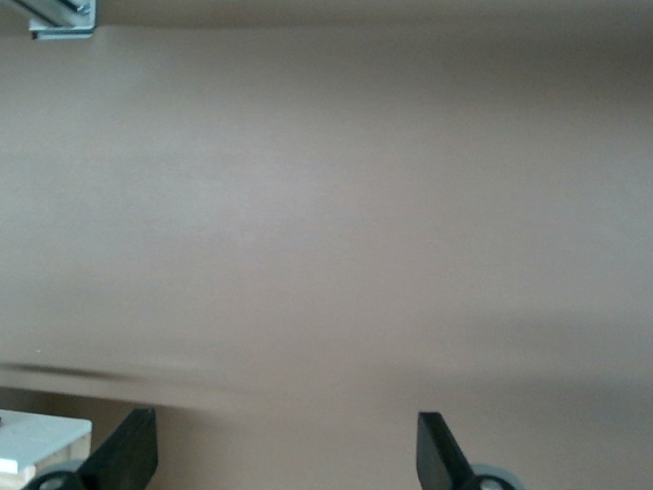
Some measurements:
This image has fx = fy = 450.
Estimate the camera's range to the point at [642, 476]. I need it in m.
0.417
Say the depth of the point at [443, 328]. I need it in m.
0.444
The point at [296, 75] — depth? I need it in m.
0.465
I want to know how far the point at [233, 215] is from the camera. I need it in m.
0.476
